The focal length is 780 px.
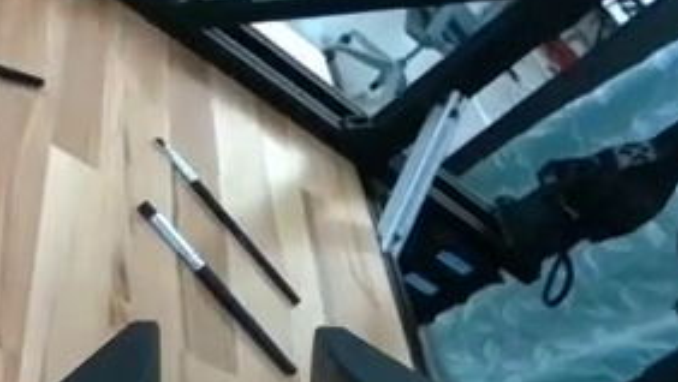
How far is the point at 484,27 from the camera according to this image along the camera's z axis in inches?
26.71

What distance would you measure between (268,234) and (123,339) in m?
0.444

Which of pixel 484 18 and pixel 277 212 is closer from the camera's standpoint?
pixel 277 212

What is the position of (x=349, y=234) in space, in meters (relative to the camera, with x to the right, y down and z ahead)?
(0.006, 0.035, 0.639)

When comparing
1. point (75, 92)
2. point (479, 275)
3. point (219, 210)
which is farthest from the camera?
point (479, 275)

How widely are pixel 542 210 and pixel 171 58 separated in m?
0.470

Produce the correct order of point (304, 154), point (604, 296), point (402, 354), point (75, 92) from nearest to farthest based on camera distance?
point (75, 92)
point (402, 354)
point (304, 154)
point (604, 296)

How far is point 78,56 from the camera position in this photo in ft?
1.598

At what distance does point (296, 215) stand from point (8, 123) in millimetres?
247

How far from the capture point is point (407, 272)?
2.775ft

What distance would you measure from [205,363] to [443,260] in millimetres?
473

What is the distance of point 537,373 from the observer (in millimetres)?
2559

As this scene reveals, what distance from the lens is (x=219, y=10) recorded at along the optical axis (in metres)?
0.606

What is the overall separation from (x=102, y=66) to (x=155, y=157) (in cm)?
7.4

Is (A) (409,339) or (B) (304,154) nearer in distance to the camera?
(A) (409,339)

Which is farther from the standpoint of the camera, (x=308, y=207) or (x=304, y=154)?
(x=304, y=154)

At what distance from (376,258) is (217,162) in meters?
0.172

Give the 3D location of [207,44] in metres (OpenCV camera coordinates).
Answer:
(-0.106, -0.117, 0.622)

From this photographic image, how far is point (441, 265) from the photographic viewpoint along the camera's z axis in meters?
0.847

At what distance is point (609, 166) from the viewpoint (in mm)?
828

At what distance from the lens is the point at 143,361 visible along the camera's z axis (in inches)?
3.42

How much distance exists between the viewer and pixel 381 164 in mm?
736

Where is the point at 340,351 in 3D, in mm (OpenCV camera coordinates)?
(0, 20, 97)
